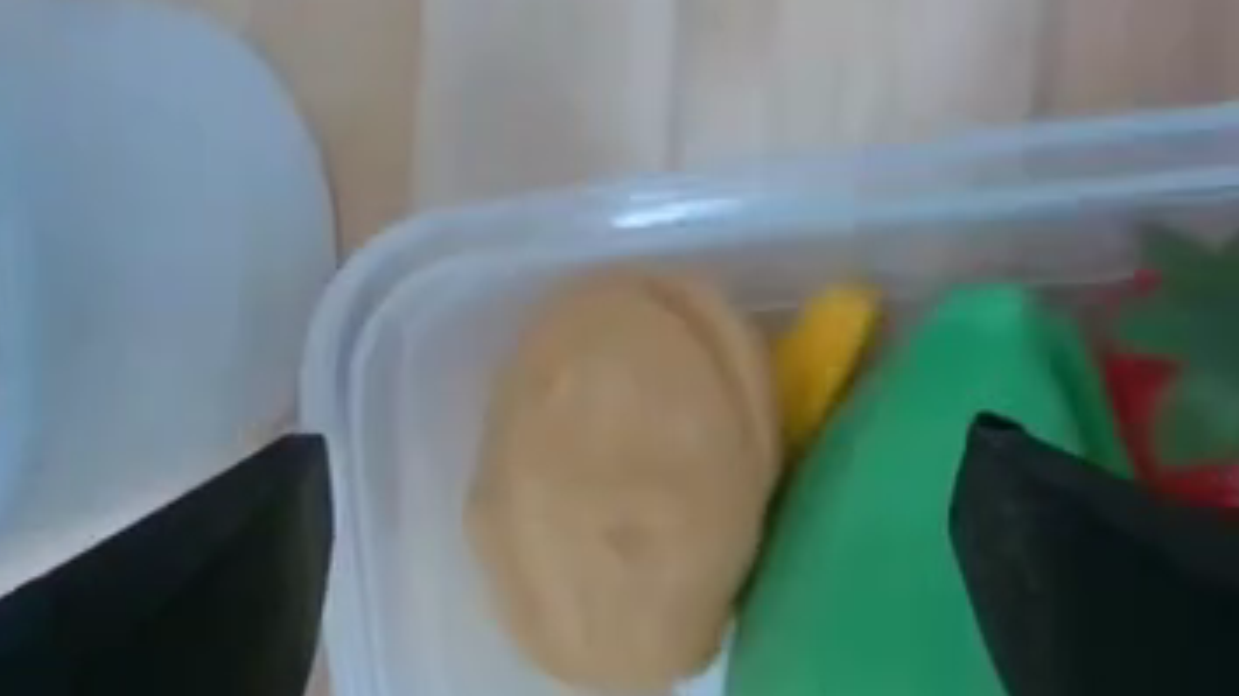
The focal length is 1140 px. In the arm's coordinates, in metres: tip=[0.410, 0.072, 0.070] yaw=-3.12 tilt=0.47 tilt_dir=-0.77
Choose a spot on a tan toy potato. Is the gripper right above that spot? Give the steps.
Tan toy potato: pixel (631, 456)
Where the gripper would land: (706, 426)
Error right in the picture ≈ -0.010 m
Error up in the picture ≈ -0.004 m
Picture right, in the arm's axes = (cos(yaw), sin(yaw)) = (cos(-3.12), sin(-3.12)) = (-1.000, -0.022)
Picture up, in the arm's axes = (-sin(yaw), cos(yaw)) = (0.022, -1.000)
Move = error right × picture right + error up × picture up = -0.010 × (-1.000, -0.022) + (-0.004) × (0.022, -1.000) = (0.010, 0.004) m
Goal = tip + move = (0.410, 0.072) + (0.010, 0.004) = (0.420, 0.076) m
Distance to move = √(0.010² + 0.004²) = 0.011 m
Lined up (within 0.02 m)? 0.011 < 0.02, so yes
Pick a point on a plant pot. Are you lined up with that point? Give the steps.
Plant pot: pixel (124, 127)
Where the gripper would land: (706, 426)
Error right in the picture ≈ -0.077 m
Error up in the picture ≈ 0.040 m
Picture right, in the arm's axes = (cos(yaw), sin(yaw)) = (cos(-3.12), sin(-3.12)) = (-1.000, -0.022)
Picture up, in the arm's axes = (-sin(yaw), cos(yaw)) = (0.022, -1.000)
Move = error right × picture right + error up × picture up = -0.077 × (-1.000, -0.022) + 0.040 × (0.022, -1.000) = (0.078, -0.038) m
Goal = tip + move = (0.410, 0.072) + (0.078, -0.038) = (0.488, 0.034) m
Distance to move = √(0.078² + (-0.038)²) = 0.087 m
Lined up (within 0.02 m)? 0.087 ≥ 0.02, so no
